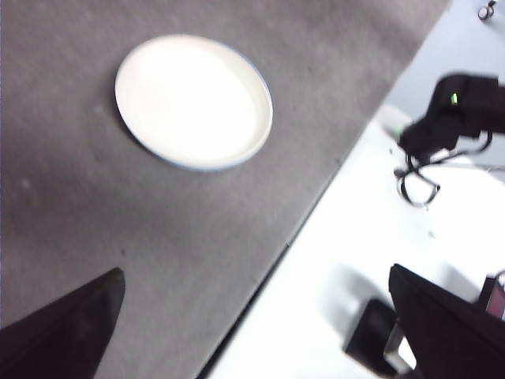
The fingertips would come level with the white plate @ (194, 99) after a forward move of 0.40 m.
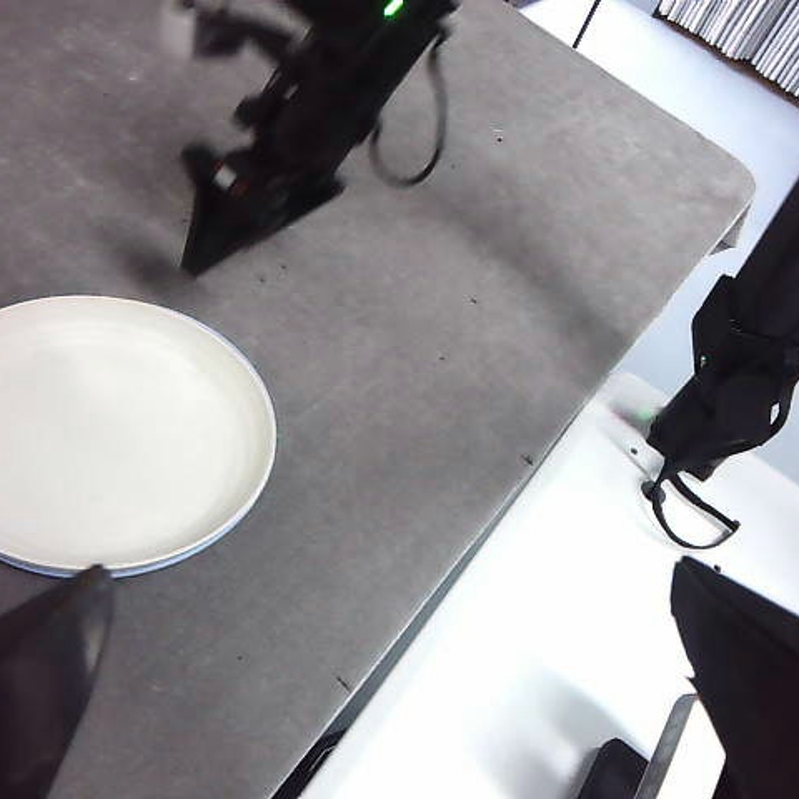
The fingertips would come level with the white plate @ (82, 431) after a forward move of 0.33 m.
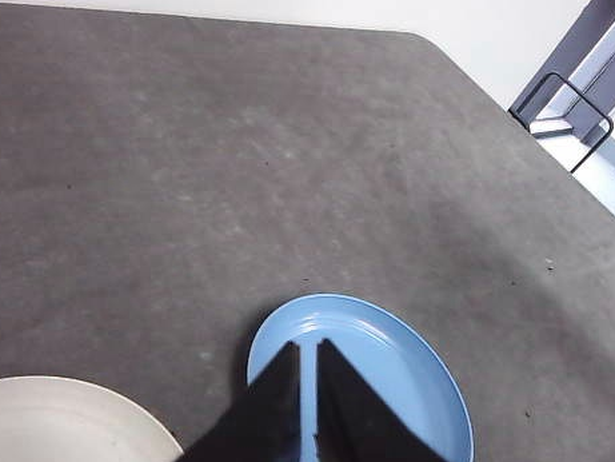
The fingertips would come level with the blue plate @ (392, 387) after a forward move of 0.34 m.
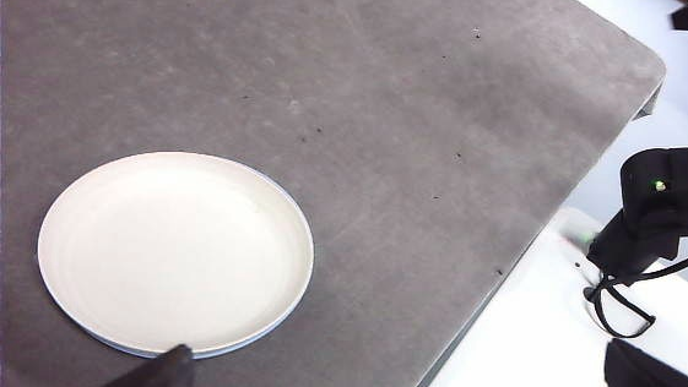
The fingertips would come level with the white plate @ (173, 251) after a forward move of 0.33 m.
